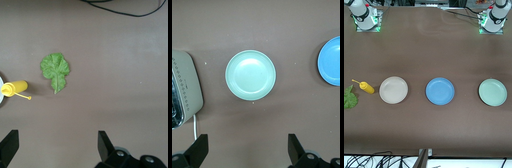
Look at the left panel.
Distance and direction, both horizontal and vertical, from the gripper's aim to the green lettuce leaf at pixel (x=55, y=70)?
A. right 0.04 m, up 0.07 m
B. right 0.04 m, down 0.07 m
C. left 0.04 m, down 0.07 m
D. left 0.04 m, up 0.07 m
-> D.
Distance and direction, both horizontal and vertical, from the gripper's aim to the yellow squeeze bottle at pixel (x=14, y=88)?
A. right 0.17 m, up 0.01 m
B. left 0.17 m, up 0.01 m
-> B.
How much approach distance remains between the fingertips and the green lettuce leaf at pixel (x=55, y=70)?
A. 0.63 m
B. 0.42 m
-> B.
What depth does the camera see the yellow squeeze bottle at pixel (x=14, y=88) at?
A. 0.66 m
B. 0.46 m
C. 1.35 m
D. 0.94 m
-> B.
